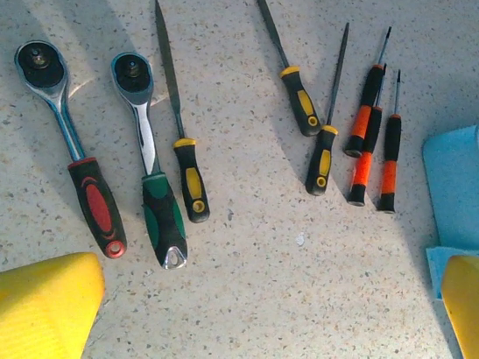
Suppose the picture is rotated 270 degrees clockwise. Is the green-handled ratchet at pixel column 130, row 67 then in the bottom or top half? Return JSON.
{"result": "bottom"}
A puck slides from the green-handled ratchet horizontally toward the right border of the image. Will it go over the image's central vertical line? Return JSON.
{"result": "yes"}
